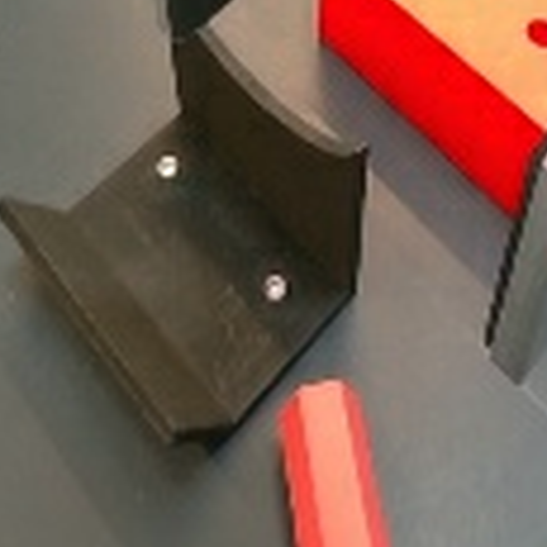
Estimate how far pixel (435, 216) lies from pixel (392, 382) in the physical scene. Give it in centimeters.

About 7 cm apart.

Estimate how far from the lens pixel (459, 430) is. Give it in centimeters.

It's about 31 cm away.

Range to pixel (392, 382) in centimeters?

It's roughly 32 cm from the lens.

What's the depth to pixel (435, 216) in centimeters?

Close to 36 cm.

What distance is pixel (11, 368) from the camera at in centimeters?

Estimated at 33 cm.

Find the distance between pixel (230, 102) and the camera. Give it in centimeters.

About 34 cm.

Estimate how far from the lens pixel (330, 235) is. Give it in centimeters.

It's 32 cm away.

